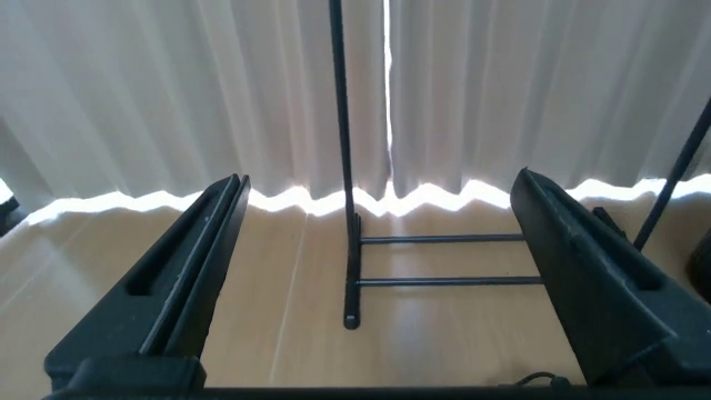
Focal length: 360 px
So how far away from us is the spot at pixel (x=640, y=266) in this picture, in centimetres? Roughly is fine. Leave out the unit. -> 13
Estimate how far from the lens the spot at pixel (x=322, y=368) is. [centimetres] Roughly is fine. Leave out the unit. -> 77
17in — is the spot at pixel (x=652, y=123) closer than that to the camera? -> No
